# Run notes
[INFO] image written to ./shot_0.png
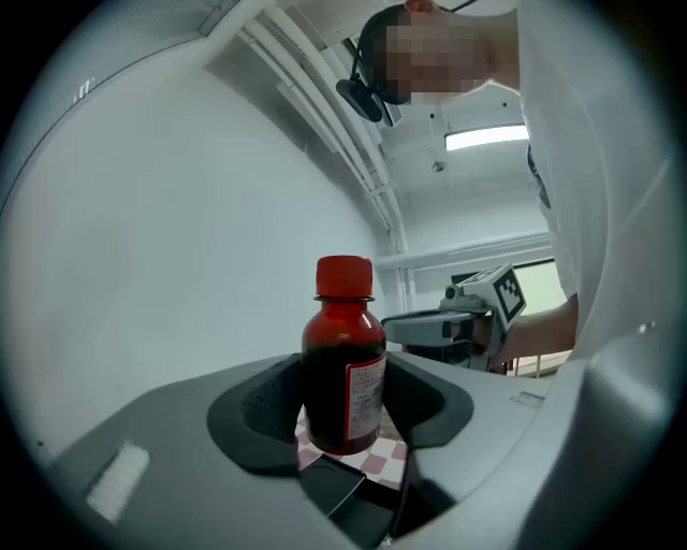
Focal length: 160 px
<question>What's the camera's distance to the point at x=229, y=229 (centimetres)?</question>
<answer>Roughly 61.7 cm from the viewpoint.</answer>
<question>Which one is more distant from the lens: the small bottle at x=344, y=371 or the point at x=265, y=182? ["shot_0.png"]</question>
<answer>The point at x=265, y=182 is more distant.</answer>
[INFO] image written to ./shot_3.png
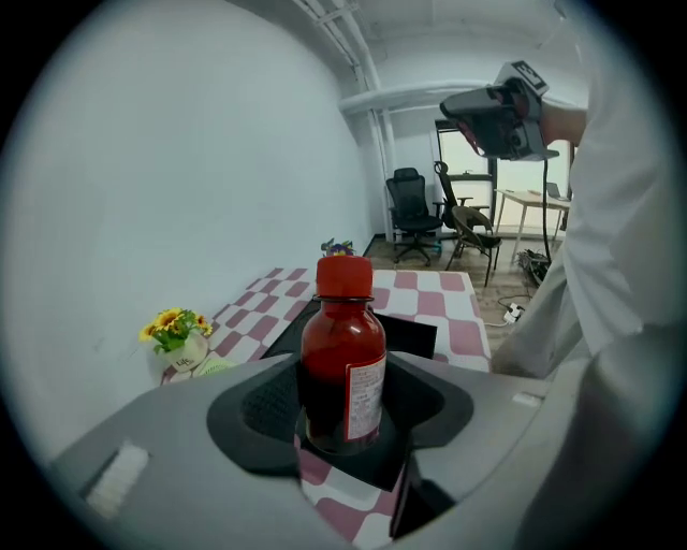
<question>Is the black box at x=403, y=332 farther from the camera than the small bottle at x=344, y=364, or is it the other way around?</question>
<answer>It would be the black box.</answer>
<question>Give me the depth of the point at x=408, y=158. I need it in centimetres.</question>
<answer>It's roughly 201.7 cm from the lens.</answer>
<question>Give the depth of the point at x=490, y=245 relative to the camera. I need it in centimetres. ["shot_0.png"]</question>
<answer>Depth: 188.1 cm.</answer>
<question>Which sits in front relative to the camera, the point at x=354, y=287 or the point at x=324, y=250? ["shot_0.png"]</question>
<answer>Should be the point at x=354, y=287.</answer>
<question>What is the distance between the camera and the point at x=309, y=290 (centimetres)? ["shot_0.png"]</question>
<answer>It's about 106.2 cm away.</answer>
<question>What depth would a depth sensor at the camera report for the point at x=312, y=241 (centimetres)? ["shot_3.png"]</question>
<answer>It's roughly 113.5 cm from the lens.</answer>
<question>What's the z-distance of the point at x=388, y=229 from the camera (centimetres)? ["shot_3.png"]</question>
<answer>The point at x=388, y=229 sits about 253.9 cm away.</answer>
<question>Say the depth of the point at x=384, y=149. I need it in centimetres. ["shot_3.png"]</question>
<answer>Depth: 200.5 cm.</answer>
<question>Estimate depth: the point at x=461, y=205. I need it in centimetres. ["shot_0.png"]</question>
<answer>255.9 cm from the camera.</answer>
